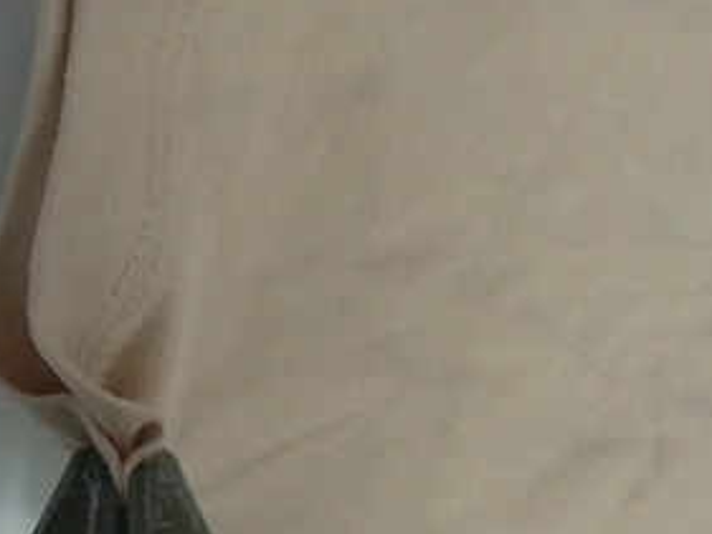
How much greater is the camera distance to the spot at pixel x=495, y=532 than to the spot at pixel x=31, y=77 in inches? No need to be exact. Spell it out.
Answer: Three inches
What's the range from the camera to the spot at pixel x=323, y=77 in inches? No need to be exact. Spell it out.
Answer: Seven inches
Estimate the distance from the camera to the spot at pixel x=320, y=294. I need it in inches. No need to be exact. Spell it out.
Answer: Seven inches
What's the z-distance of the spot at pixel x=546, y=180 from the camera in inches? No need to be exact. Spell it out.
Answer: Eight inches
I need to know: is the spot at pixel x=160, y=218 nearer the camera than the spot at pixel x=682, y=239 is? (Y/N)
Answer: Y
